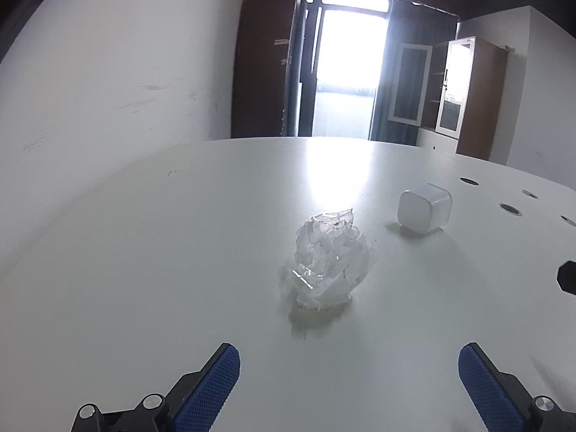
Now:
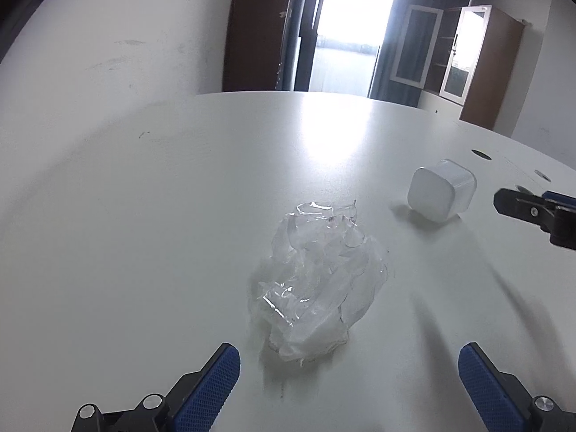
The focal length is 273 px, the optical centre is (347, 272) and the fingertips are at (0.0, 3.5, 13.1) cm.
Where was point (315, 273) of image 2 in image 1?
[326, 259]
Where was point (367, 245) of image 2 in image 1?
[362, 238]
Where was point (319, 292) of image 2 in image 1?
[329, 272]
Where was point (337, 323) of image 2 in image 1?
[343, 286]
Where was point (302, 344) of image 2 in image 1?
[319, 300]
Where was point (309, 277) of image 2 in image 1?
[323, 262]
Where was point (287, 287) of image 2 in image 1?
[308, 270]
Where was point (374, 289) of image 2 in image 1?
[368, 268]
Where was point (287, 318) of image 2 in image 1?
[308, 286]
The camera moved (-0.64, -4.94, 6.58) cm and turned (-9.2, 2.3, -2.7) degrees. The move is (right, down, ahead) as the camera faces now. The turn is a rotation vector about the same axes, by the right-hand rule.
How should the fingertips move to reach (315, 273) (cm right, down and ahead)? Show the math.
Same point in image 1: (326, 259)
Lens distortion: small
With the camera's turn undone = (326, 259) rotated by (9.2, -2.3, 2.7) degrees = (316, 213)
Disparity in y = 213 - 273 = -60 px
Pixels from centre = 213 - 272 = -59 px
Depth = (focal length * move down - pixels from centre * move ahead) / disparity = (273 * (-4.94) - (-59) * 6.58) / (-60) = (-1348.62 - (-388.22)) / (-60) = -960.4 / (-60) = 16.0 cm
Right of the camera = (x - centre x) * depth / focal length = (315 - 347) * 16.0 / 273 = -1.9 cm
Down from the camera = (y - centre y) * depth / focal length = (273 - 272) * 16.0 / 273 = 0.1 cm
Offset = (right, down, depth) - fingertips = (-1.9, 0.1, 16.0) - (0.0, 3.5, 13.1) = (-1.9, -3.4, 2.9) cm
Would closing now pinch that exact spot? no
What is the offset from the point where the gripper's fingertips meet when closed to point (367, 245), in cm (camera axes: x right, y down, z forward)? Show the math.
Same point in image 1: (362, 238)
Lens distortion: small
With the camera's turn undone = (362, 238) rotated by (9.2, -2.3, 2.7) degrees = (354, 193)
Disparity in y = 193 - 245 = -52 px
Pixels from centre = 193 - 272 = -79 px
Depth = (focal length * move down - pixels from centre * move ahead) / disparity = (273 * (-4.94) - (-79) * 6.58) / (-52) = (-1348.62 - (-519.82)) / (-52) = -828.8 / (-52) = 15.9 cm
Right of the camera = (x - centre x) * depth / focal length = (367 - 347) * 15.9 / 273 = 1.2 cm
Down from the camera = (y - centre y) * depth / focal length = (245 - 272) * 15.9 / 273 = -1.6 cm
Offset = (right, down, depth) - fingertips = (1.2, -1.6, 15.9) - (0.0, 3.5, 13.1) = (1.2, -5.1, 2.8) cm
Would closing now pinch that exact spot? no
